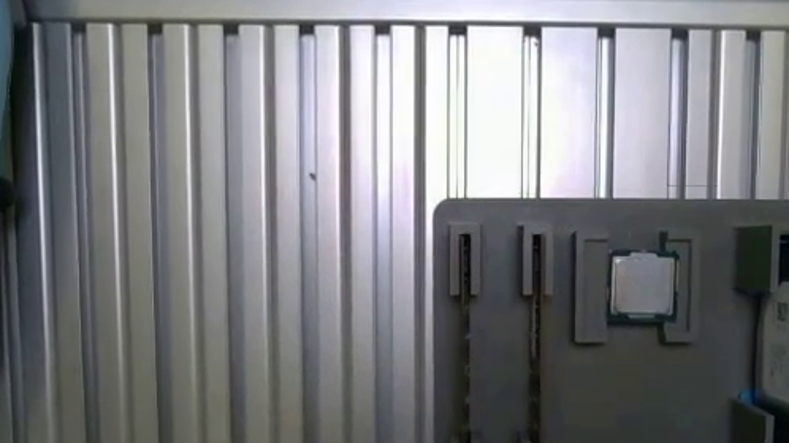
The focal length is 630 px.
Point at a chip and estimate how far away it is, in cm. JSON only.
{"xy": [642, 287], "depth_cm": 31.9}
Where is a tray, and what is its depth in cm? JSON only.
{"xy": [655, 415], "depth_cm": 33.5}
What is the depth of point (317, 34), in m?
0.327
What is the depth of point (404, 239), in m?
0.334
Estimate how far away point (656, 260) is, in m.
0.318
